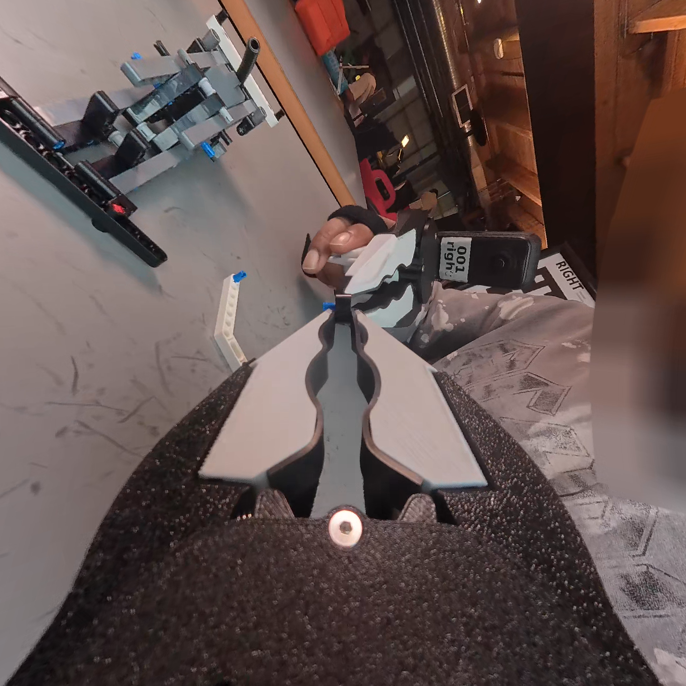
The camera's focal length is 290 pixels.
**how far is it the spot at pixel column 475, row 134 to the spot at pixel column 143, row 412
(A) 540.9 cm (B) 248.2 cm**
A

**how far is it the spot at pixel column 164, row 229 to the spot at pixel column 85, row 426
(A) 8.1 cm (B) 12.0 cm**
B

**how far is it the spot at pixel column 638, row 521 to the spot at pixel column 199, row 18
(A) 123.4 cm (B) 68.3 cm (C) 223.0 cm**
B

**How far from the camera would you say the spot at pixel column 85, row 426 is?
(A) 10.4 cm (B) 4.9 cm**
A

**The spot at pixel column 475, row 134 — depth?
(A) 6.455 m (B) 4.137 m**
B

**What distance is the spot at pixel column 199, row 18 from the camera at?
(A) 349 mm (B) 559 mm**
A

